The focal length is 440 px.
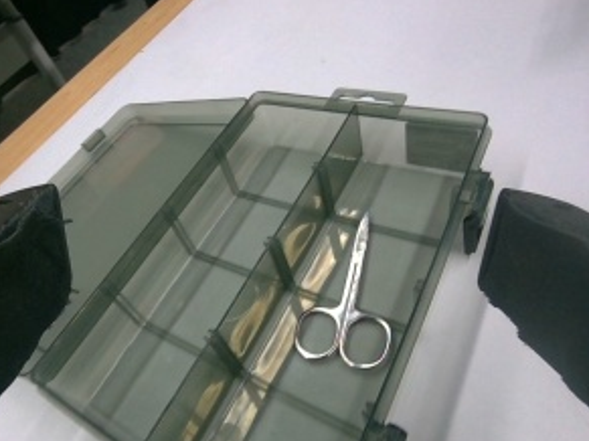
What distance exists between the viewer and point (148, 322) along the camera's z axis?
0.725 ft

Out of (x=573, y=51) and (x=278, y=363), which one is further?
(x=573, y=51)

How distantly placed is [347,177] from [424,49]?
0.468 feet

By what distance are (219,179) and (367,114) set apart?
90 mm

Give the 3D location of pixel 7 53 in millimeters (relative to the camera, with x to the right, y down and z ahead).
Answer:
(-1066, -623, 1513)

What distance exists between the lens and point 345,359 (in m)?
0.190

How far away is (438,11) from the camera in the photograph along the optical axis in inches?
14.31

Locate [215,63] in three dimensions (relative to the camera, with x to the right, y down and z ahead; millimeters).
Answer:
(-71, -140, 387)

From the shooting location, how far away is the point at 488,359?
0.600 feet

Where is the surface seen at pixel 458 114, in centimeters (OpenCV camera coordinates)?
(7.7, -5.1, 22.0)

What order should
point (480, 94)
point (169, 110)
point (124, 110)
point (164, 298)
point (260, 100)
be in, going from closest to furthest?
1. point (164, 298)
2. point (260, 100)
3. point (480, 94)
4. point (169, 110)
5. point (124, 110)

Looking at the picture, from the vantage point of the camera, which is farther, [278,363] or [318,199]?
[318,199]

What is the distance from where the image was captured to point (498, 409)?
0.560 ft

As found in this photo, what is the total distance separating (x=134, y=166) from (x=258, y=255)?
13.2cm

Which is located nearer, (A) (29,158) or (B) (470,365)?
(B) (470,365)

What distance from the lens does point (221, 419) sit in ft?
0.601

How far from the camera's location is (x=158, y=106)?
32.7 centimetres

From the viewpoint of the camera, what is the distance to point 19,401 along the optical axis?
0.208 meters

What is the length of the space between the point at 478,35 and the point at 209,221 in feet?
0.772

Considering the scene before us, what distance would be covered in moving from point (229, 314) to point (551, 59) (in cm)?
26.2

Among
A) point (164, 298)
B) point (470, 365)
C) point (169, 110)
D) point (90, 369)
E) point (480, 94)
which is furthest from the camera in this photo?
point (169, 110)

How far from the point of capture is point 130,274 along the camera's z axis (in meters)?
0.210
